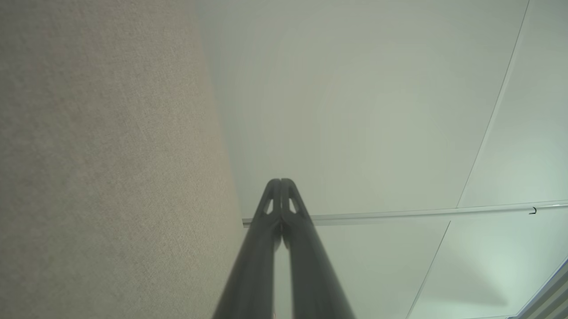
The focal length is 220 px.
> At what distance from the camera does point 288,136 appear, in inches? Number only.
25.9
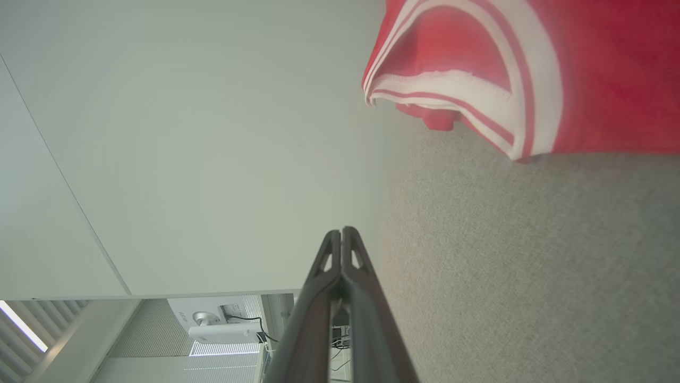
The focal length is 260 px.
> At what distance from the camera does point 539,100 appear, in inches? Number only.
4.4
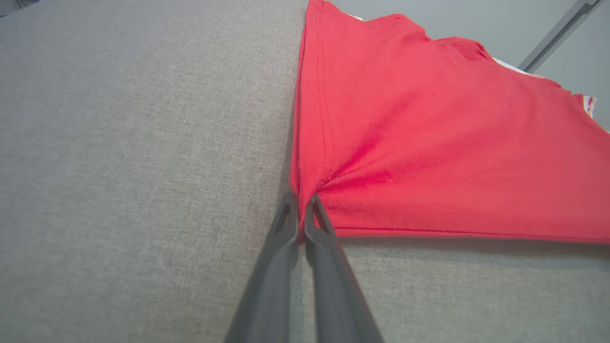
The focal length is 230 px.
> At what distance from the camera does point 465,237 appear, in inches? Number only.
5.5
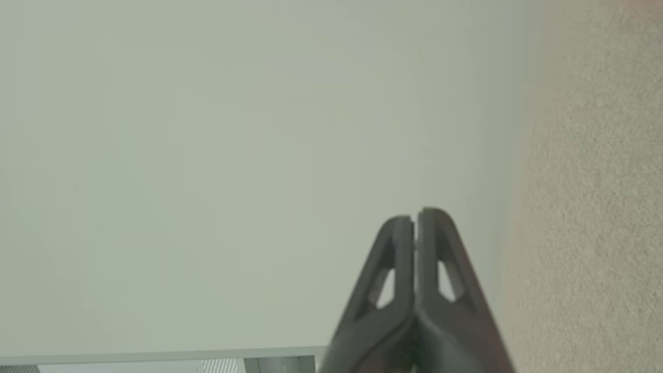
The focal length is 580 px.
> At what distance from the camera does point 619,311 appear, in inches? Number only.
10.8
